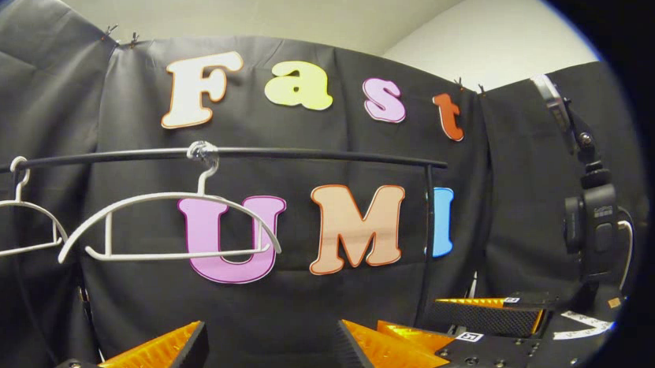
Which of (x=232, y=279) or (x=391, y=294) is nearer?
(x=232, y=279)

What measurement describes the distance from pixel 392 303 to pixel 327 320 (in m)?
0.235

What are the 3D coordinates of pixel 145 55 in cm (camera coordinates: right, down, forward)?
(-56.9, -53.7, 58.9)

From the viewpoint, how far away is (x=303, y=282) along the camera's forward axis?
2.092 feet

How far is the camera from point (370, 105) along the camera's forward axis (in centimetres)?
83.2

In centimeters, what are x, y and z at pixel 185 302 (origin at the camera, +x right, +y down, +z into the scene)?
(-36.0, 35.1, 51.2)

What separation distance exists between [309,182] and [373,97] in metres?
0.442

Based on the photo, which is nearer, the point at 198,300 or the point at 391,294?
the point at 198,300

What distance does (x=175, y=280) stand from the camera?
1.689 ft

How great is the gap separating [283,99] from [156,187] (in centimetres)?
46.9

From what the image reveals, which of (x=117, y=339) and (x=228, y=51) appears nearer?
(x=117, y=339)

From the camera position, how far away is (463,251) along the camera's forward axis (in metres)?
0.840

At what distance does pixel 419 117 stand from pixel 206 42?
82.9cm

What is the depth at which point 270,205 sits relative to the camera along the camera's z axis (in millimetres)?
618

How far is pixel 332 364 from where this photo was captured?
2.068 feet

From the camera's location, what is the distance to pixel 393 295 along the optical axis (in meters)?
0.735

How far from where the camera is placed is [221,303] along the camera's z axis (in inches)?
21.55

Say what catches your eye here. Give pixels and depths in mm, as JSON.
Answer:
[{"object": "black rail", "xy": [319, 154], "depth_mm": 392}]
